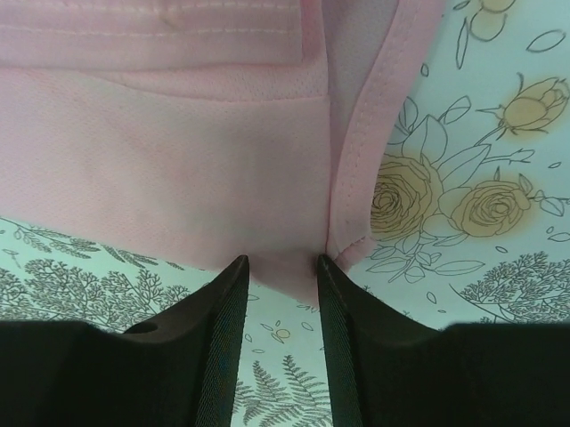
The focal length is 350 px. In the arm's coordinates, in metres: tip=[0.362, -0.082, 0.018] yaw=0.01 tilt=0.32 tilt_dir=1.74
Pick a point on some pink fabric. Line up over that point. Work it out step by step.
Pink fabric: pixel (197, 164)
Spot straight below the gripper: (282, 260)
Gap right in the image: about -0.031 m
Gap up in the image: about 0.043 m
Image right, in the arm's axes = (cos(yaw), sin(yaw)) = (cos(0.01), sin(0.01)) = (1.000, 0.010)
Image up, in the arm's axes = (-sin(yaw), cos(yaw)) = (-0.010, 1.000)
Move = gap right * image right + gap up * image up = -0.031 * (1.000, 0.010) + 0.043 * (-0.010, 1.000) = (-0.031, 0.043) m
Target = tip + move = (0.362, -0.082) + (-0.031, 0.043) = (0.331, -0.039) m
Length of the move = sqrt((-0.031)^2 + 0.043^2) = 0.053 m
Lined up before the move (within 0.02 m)? 0.053 >= 0.02, so no
